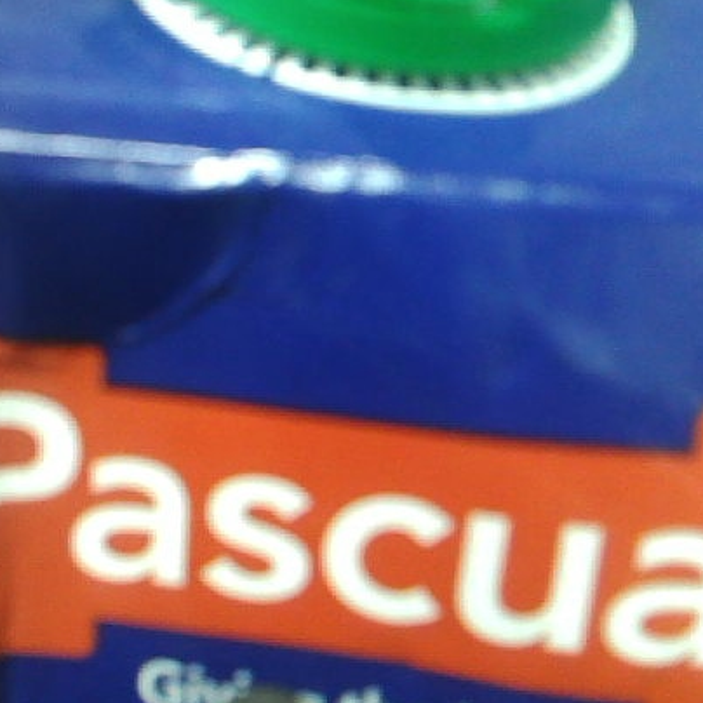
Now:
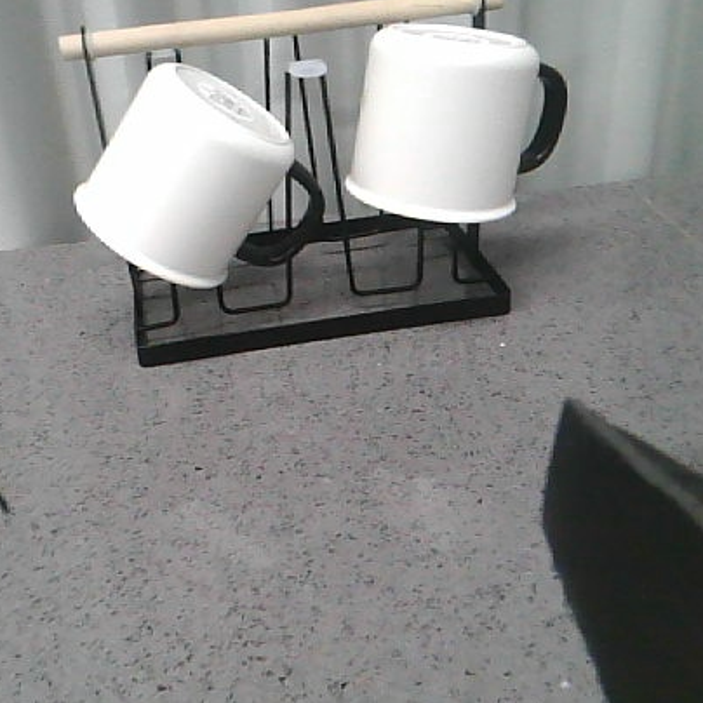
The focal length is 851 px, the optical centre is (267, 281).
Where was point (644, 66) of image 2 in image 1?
hidden
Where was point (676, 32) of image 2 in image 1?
hidden
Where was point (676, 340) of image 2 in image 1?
hidden
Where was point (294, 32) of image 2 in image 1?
out of view
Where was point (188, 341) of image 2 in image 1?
out of view
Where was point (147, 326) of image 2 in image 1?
out of view
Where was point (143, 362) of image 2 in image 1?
out of view
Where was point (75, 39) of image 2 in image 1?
out of view
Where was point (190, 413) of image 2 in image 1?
out of view
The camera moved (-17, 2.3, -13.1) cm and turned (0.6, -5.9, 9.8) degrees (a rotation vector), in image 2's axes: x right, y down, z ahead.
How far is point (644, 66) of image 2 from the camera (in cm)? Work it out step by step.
Same point in image 1: hidden, so can't triangulate
Estimated depth ≈ 65.1 cm
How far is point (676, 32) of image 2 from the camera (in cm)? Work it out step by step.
Same point in image 1: hidden, so can't triangulate
Estimated depth ≈ 64.2 cm
